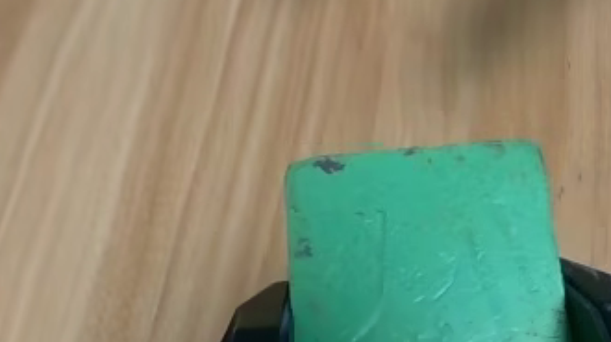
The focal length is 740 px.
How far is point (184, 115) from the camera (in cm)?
25.4
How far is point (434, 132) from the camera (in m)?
0.25
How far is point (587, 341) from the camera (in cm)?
10.0
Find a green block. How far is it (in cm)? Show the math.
Location: (428, 309)
Edges: (291, 297), (560, 278)
Apparent size = √((560 - 291)² + (297 - 278)²) = 270 px
Real size ≈ 4.0 cm
Depth = focal length · real size / apparent size = 740 · 4.0 / 270 = 11.0 cm
